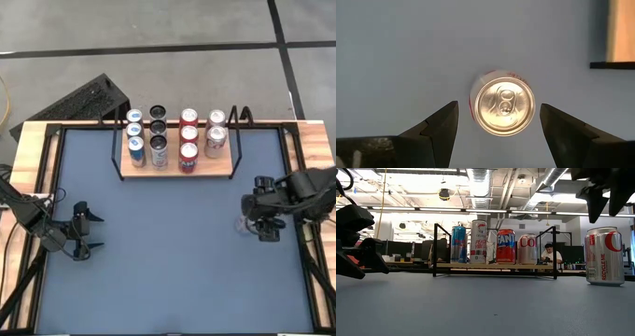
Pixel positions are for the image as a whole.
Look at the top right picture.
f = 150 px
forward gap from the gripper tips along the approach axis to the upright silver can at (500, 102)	0.022 m
